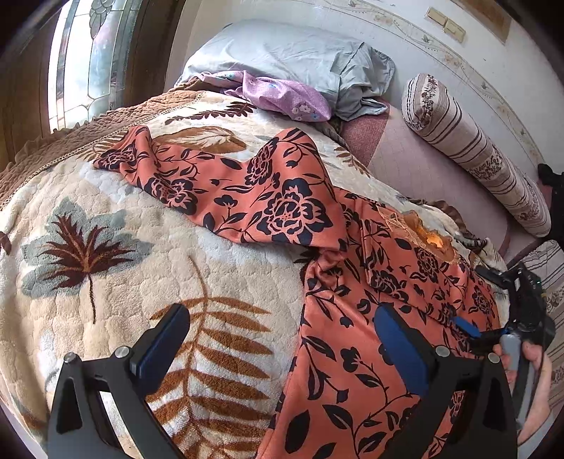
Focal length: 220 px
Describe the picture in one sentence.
A floral garment with dark patterns is spread out on a bed covered with a leaf-patterned blanket, with pillows behind it, gripper fingers at the bottom edge and a hand holding a device at the right.
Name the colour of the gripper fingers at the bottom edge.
Black and dark blue.
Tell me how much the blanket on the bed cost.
Can't tell from the photo.
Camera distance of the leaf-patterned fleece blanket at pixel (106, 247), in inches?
5.9 inches.
